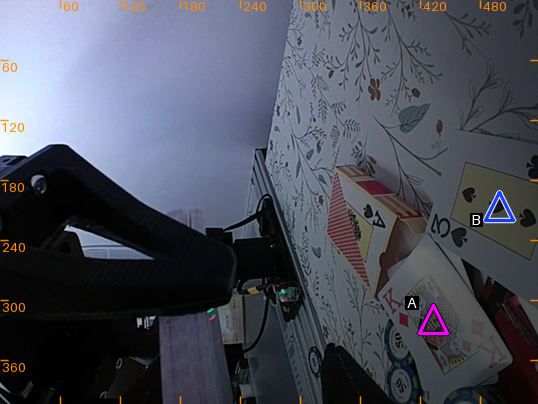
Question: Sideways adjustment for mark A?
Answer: 10.6 centimeters to the right

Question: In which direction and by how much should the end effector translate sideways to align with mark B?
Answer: 11.4 centimeters to the right

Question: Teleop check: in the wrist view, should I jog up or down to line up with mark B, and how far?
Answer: 3.5 centimeters up

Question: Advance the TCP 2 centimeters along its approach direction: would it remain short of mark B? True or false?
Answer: true

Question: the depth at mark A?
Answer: roughly 15.4 centimeters

